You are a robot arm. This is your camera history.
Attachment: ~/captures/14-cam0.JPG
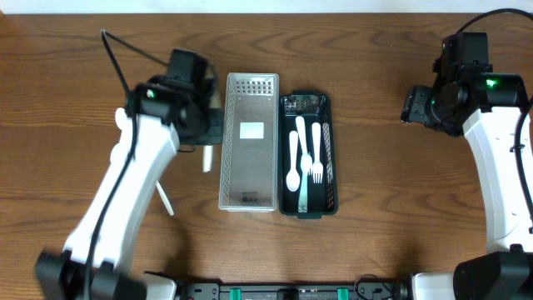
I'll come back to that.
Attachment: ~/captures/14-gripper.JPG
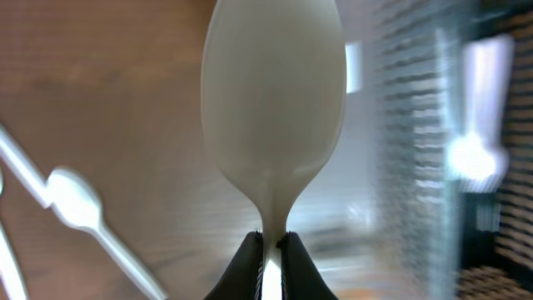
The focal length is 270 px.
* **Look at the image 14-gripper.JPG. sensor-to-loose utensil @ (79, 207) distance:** 26 centimetres
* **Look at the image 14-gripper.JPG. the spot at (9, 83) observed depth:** 24 centimetres
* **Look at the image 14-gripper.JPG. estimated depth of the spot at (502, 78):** 28 centimetres
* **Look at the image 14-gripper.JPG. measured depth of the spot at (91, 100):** 25 centimetres
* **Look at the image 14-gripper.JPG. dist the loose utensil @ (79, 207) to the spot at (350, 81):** 29 centimetres
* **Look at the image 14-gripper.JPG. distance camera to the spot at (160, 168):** 27 centimetres
